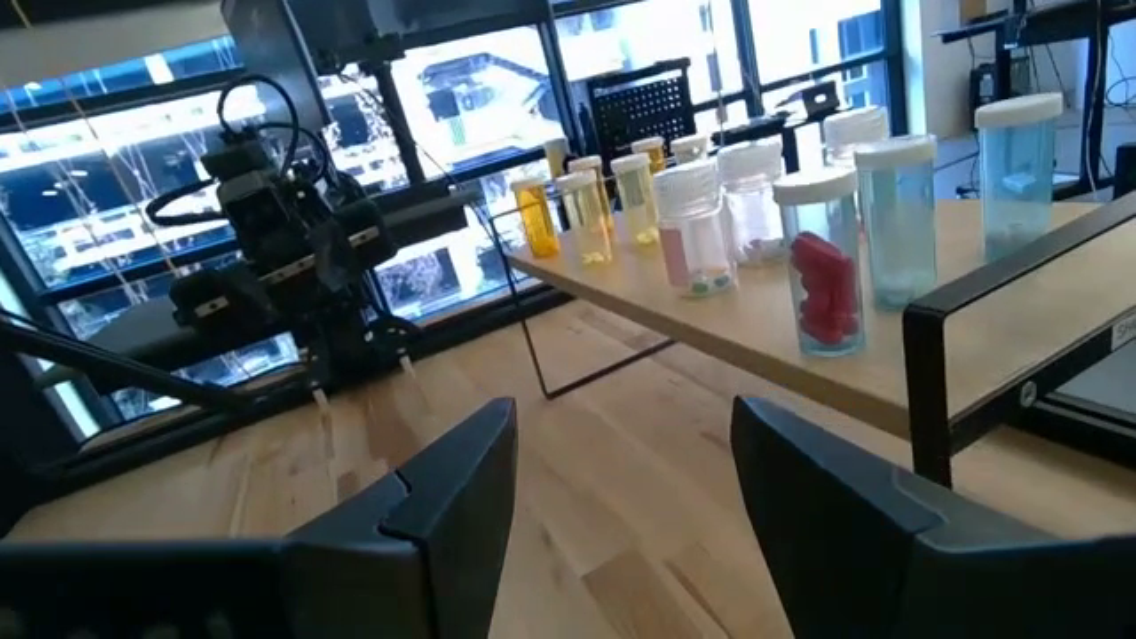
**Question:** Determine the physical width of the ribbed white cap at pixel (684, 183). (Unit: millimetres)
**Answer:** 29 millimetres

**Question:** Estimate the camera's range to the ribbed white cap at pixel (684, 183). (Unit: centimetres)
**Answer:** 27.2 centimetres

